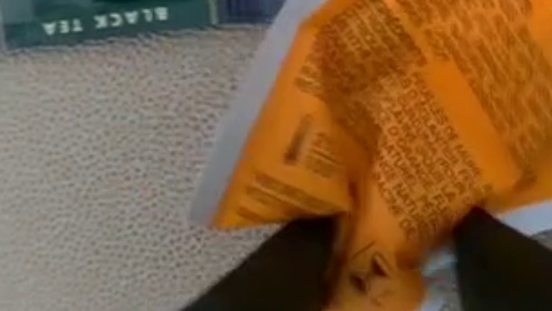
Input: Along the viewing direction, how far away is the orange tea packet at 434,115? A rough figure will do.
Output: 0.09 meters
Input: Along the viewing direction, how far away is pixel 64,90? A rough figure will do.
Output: 0.10 meters
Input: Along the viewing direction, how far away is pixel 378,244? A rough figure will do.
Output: 0.10 meters
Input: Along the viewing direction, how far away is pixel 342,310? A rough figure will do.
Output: 0.10 meters
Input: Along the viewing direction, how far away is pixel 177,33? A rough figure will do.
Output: 0.09 meters
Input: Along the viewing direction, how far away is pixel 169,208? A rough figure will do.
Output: 0.10 meters
